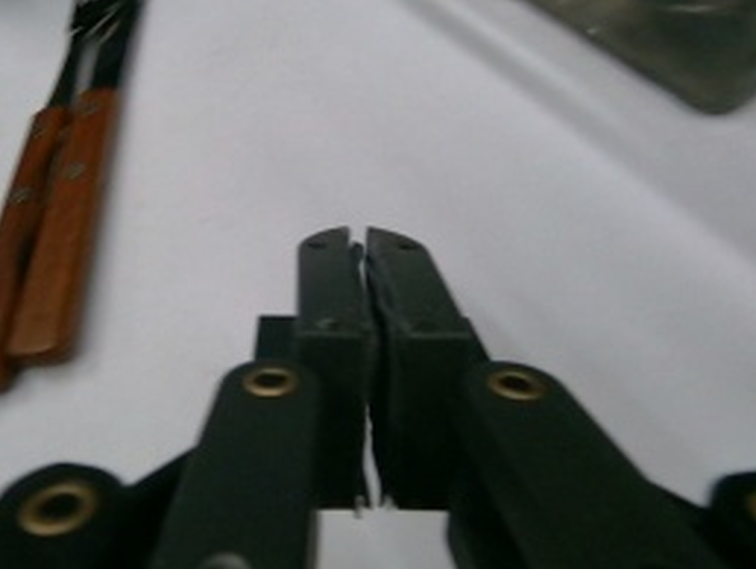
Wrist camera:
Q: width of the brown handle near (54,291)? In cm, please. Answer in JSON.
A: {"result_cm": 1.5}
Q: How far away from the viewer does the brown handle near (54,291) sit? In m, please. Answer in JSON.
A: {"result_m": 0.170}
